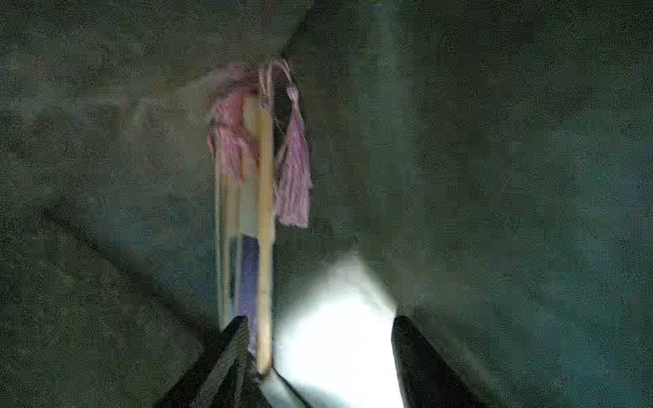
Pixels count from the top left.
Give the 3D distance separating the spot at pixel column 237, row 363 and the spot at pixel column 419, row 336. [centimetres]
6.7 cm
What's the distance to the spot at pixel column 237, row 363 from the camera position (centimetres)?
8.4 cm
Depth reading at the spot at pixel column 428, row 343 (centimetres)?
7.7 cm
How far is the spot at pixel column 419, row 336 from where the picture was taken (centimetres)?
8.0 cm
